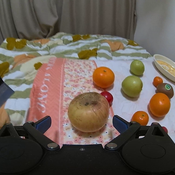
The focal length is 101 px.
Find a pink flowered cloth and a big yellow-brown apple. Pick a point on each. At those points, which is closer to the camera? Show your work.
Pink flowered cloth: at (47, 89), depth ≈ 25.4 cm
Big yellow-brown apple: at (88, 111), depth ≈ 14.7 cm
Depths: 14.7 < 25.4
Closer: big yellow-brown apple
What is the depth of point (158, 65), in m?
0.313
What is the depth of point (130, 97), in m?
0.240
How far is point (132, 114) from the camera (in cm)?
20.7
